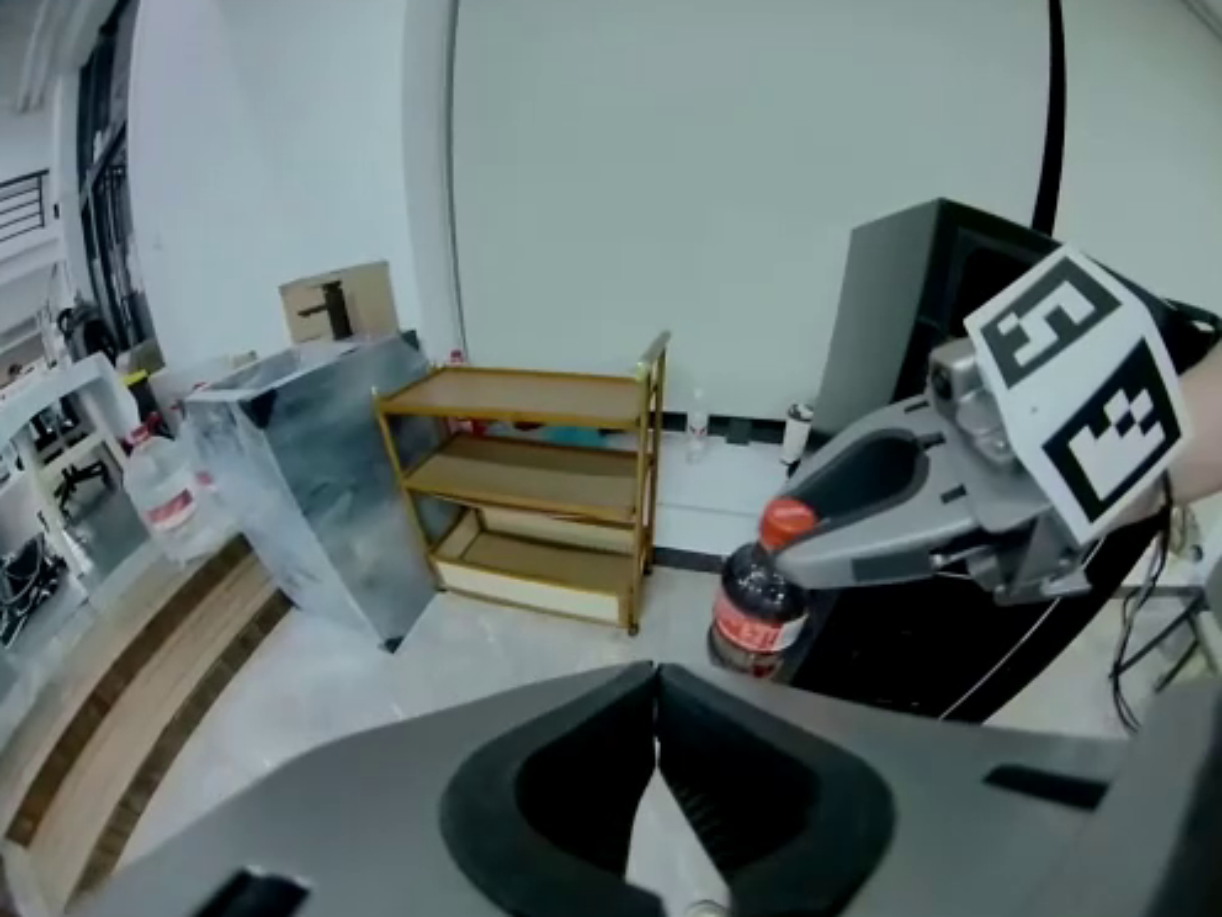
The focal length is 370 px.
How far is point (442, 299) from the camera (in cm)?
100.2
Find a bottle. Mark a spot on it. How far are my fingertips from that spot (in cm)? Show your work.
Where the fingertips would meet: at (683, 651), depth ≈ 11.0 cm
Bottle: at (762, 610), depth ≈ 19.6 cm
Forward = object depth − fingertip depth = 19.6 − 11.0 = 8.6 cm
Right of the fingertips ≈ 5.0 cm
Down from the fingertips ≈ 1.9 cm
Distance = √(forward² + right² + down²) = √(8.6² + 5.0² + 1.9²) = 10.1 cm
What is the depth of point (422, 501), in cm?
107.0
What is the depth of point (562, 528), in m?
1.321
